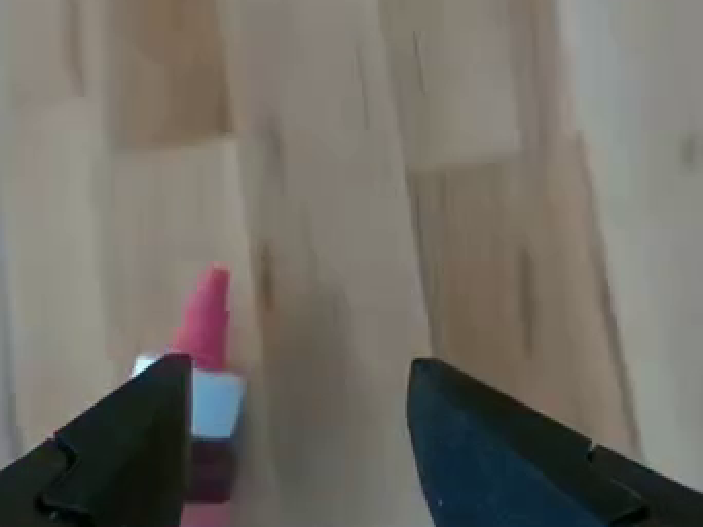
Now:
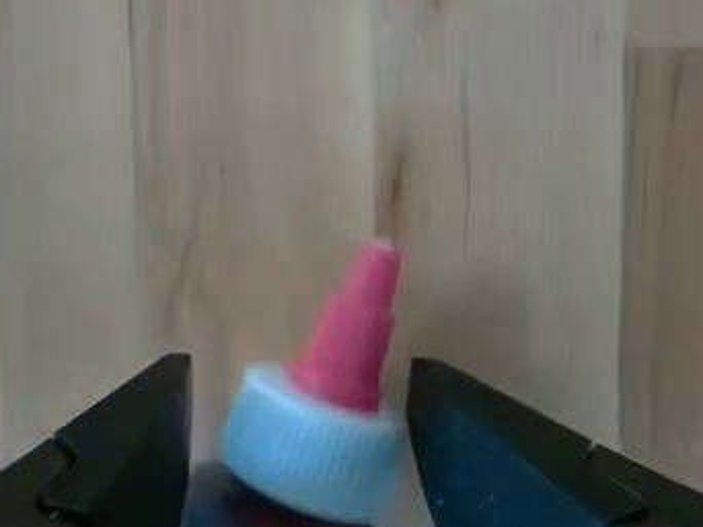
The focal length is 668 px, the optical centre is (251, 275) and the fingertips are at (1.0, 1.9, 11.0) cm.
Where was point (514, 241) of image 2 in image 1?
[349, 308]
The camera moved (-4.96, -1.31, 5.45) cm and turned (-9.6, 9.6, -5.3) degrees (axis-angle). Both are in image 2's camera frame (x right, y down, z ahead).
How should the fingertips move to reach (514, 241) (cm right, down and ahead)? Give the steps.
Match in image 1: (349, 308)
Lens distortion: small
Corrected for the turn = (349, 308) rotated by (9.6, -9.6, 5.3) degrees = (238, 200)
Disparity in x = 238 - 514 = -276 px
Pixels from centre = 238 - 251 = -13 px
Depth = (focal length * move right - pixels from centre * move ahead) / disparity = (668 * (-4.96) - (-13) * 5.45) / (-276) = (-3313.28 - (-70.85)) / (-276) = -3242.43 / (-276) = 11.7 cm
Right of the camera = (x - centre x) * depth / focal length = (514 - 251) * 11.7 / 668 = 4.6 cm
Down from the camera = (y - centre y) * depth / focal length = (241 - 275) * 11.7 / 668 = -0.6 cm
From the fingertips = (right, down, depth) - fingertips = (4.6, -0.6, 11.7) - (1.0, 1.9, 11.0) = (3.6, -2.5, 0.7) cm
Between the fingers? no
